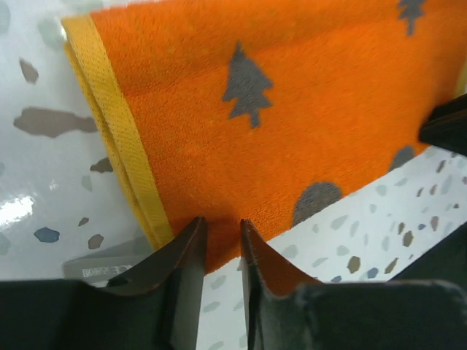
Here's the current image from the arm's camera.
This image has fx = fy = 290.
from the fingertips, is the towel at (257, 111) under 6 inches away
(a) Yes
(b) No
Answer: a
